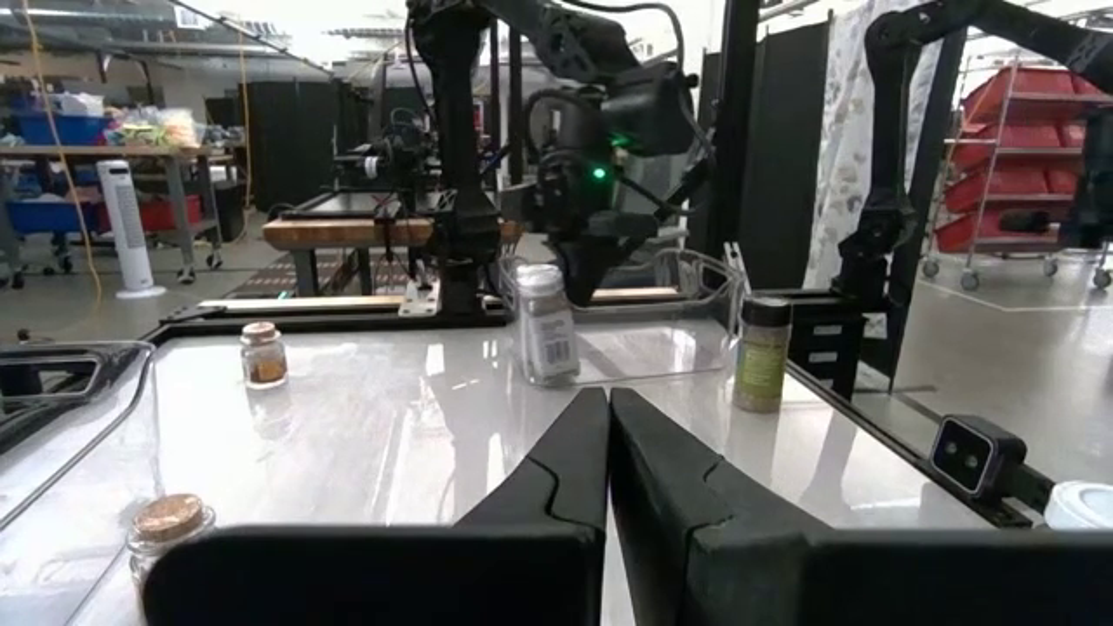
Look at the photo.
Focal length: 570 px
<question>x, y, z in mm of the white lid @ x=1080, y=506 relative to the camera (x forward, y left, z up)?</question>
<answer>[323, -302, -110]</answer>
